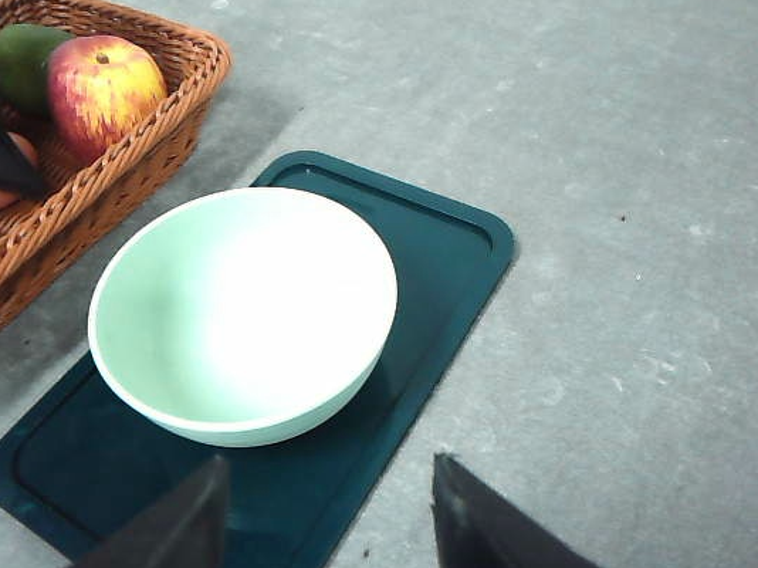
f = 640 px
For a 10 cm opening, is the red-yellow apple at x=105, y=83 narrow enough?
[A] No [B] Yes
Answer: B
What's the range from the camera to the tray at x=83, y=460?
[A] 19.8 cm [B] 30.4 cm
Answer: B
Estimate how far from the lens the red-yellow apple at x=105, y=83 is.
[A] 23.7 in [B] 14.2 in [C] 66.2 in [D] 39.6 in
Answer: B
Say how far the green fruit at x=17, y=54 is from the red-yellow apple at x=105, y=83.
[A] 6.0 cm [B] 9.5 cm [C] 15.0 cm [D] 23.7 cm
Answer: B
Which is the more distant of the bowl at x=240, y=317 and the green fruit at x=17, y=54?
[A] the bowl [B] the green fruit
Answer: B
